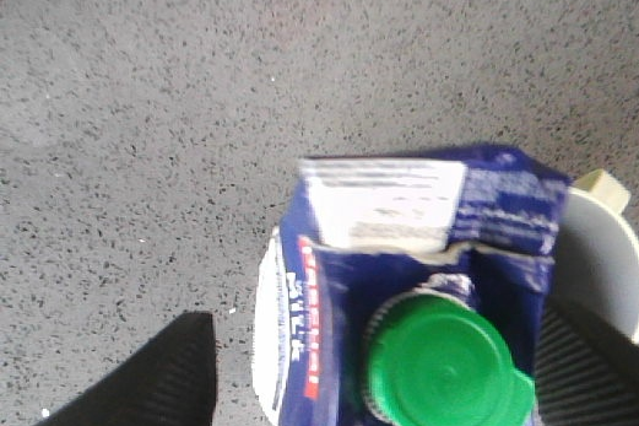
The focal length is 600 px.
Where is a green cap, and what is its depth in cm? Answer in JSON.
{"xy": [445, 382], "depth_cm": 13.6}
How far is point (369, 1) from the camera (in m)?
0.384
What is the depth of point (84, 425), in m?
0.074
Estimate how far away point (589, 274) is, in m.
0.291
